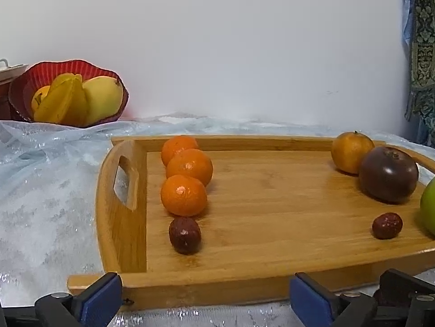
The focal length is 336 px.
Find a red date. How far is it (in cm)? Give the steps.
Position in the image: (184, 234)
Edges: (185, 217), (185, 255)
Size in the image = 255 − 217 = 38 px
True size ≈ 2.6 cm
Depth = focal length × true size / size in the image = 336 × 2.6 / 38 = 23.0 cm
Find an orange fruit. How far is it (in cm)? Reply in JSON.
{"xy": [351, 151], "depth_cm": 34.4}
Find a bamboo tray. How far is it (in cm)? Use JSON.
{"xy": [276, 272], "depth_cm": 18.4}
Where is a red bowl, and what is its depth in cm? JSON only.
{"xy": [31, 86], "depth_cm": 52.6}
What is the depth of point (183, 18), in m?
0.639
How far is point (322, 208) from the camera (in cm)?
29.0
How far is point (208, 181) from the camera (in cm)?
29.6
